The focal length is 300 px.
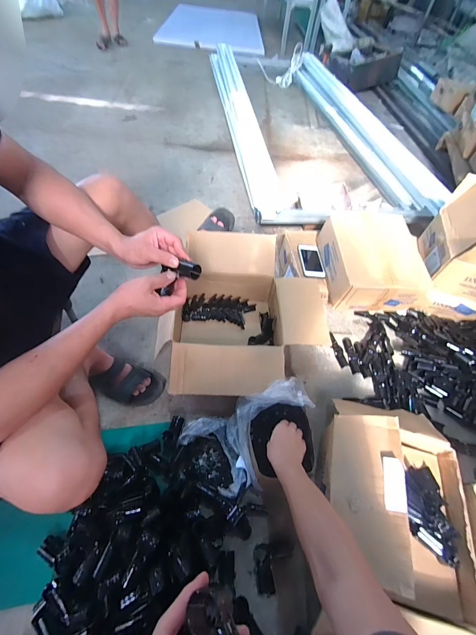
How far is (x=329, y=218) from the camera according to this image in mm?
995

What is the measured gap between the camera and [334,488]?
0.615 metres

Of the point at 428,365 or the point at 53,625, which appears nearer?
the point at 53,625

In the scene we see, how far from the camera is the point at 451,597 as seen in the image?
0.572m

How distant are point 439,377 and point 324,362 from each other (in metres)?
0.337

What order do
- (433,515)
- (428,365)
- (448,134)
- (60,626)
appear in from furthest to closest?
(448,134) > (428,365) > (433,515) > (60,626)

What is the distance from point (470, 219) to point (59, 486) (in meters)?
1.207

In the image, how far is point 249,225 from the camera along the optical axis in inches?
54.37

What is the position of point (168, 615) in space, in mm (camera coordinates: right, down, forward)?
(-62, 264, 264)

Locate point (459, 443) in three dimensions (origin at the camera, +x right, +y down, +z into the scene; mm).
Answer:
(617, 351, 826)

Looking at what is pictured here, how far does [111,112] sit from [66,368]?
2155mm

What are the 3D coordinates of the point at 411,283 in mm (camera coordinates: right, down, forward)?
(514, -102, 879)

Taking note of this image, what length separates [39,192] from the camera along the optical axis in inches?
22.94

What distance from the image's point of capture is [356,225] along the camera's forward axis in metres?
0.990

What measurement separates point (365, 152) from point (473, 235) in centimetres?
116.1

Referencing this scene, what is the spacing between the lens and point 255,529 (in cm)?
67.7

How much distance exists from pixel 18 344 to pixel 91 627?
0.529 meters

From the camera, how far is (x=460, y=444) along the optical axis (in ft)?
2.702

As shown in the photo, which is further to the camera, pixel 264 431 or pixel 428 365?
pixel 428 365

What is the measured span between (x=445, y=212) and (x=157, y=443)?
1178 millimetres

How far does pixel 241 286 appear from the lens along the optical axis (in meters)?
1.031

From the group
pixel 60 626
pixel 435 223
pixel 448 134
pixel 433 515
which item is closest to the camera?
pixel 60 626

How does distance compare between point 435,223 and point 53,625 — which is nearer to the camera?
point 53,625
